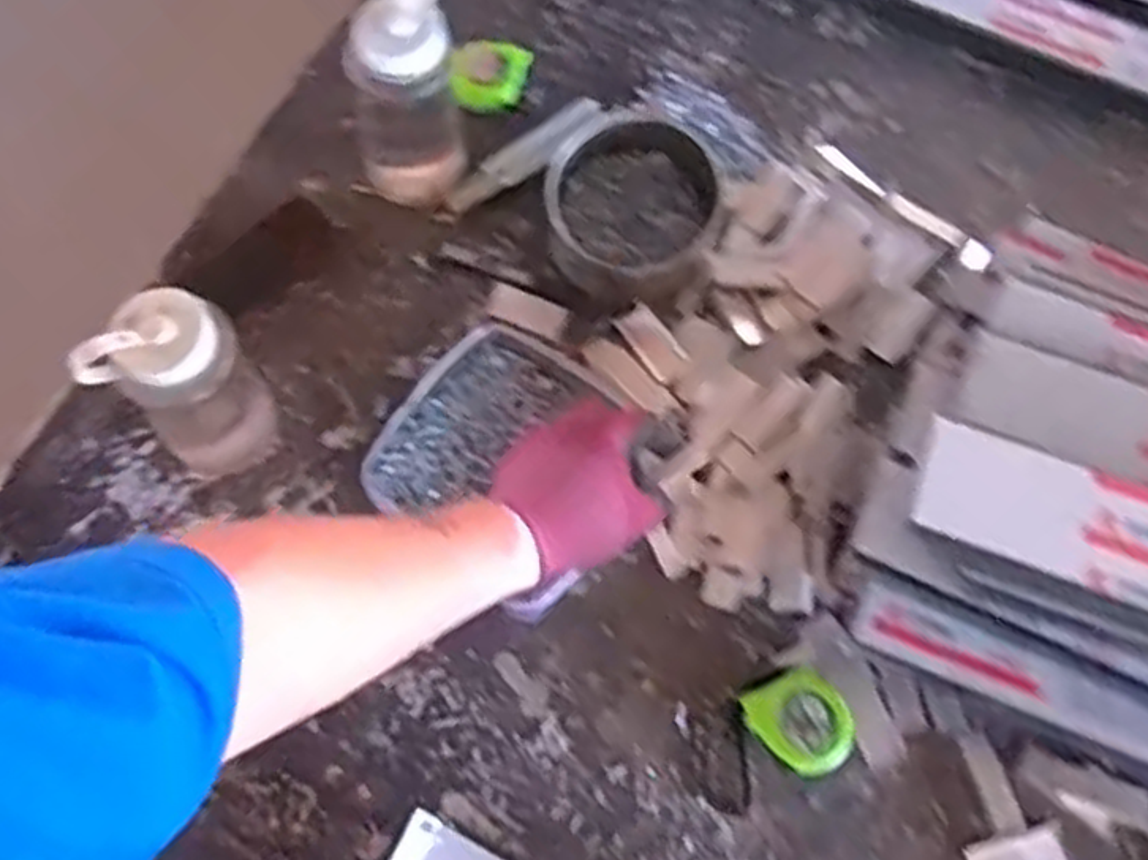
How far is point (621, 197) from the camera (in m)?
0.911
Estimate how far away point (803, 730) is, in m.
0.755
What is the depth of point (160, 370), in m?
0.781
